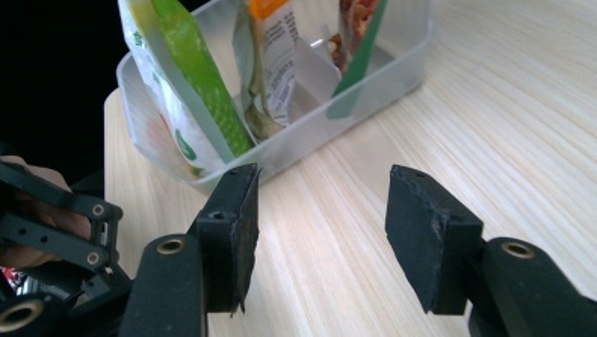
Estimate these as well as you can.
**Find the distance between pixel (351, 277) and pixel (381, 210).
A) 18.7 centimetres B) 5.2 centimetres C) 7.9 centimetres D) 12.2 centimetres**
B) 5.2 centimetres

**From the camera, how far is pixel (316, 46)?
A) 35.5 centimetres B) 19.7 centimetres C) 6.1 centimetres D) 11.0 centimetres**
A) 35.5 centimetres

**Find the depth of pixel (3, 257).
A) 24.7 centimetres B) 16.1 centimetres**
B) 16.1 centimetres

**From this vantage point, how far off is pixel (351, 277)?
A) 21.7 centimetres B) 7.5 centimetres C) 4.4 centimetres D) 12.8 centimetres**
A) 21.7 centimetres

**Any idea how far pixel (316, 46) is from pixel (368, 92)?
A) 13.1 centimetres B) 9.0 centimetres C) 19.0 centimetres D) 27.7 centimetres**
A) 13.1 centimetres

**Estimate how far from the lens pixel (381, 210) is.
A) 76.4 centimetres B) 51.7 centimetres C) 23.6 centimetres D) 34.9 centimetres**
C) 23.6 centimetres

